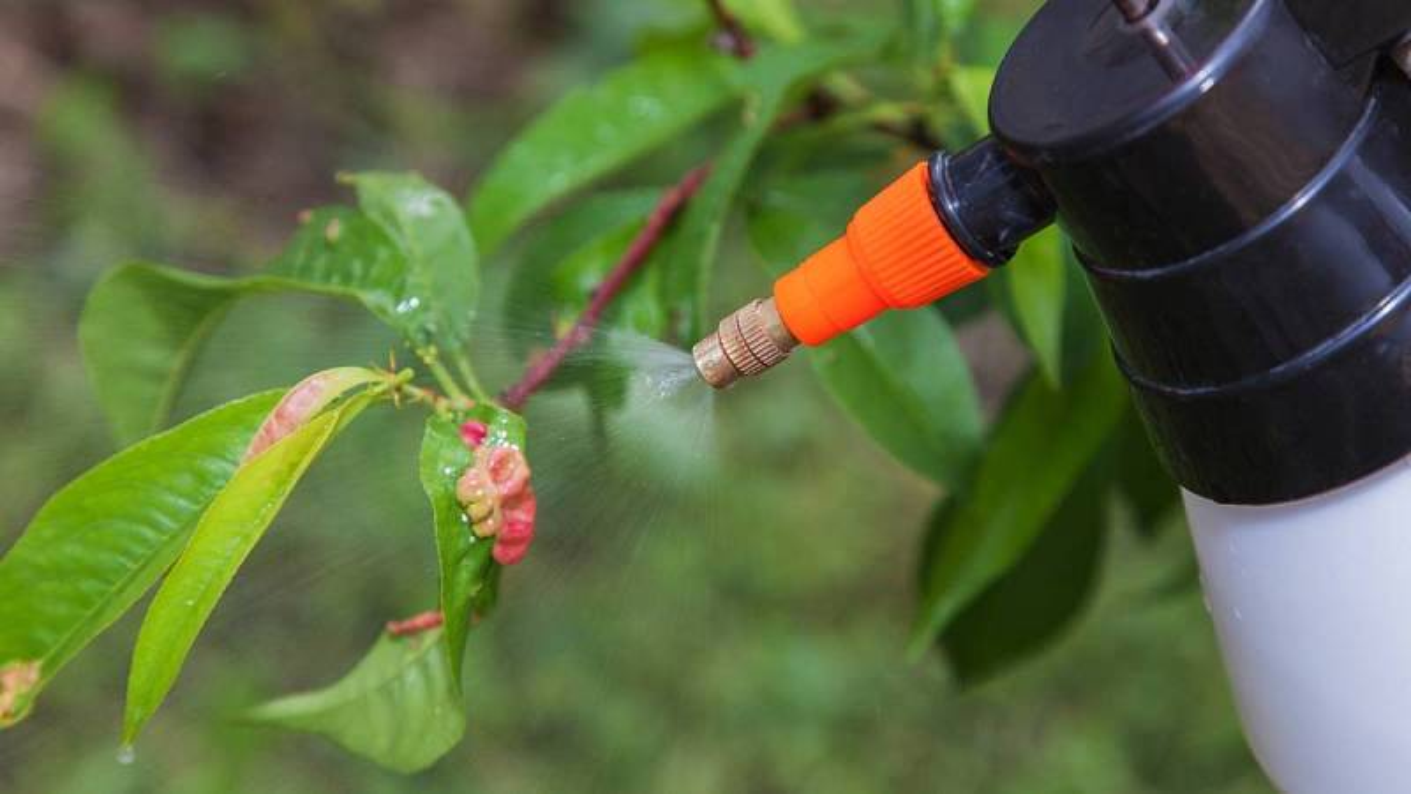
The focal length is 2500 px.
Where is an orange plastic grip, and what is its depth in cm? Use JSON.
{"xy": [877, 265], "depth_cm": 50.8}
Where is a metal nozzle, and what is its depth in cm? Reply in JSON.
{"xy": [745, 344], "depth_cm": 52.2}
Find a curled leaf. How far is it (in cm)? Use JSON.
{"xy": [219, 558], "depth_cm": 51.1}
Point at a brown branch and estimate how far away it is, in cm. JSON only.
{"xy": [605, 290], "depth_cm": 68.3}
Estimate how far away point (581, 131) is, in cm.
74.1
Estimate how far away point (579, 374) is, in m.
0.616
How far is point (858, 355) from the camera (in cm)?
69.1
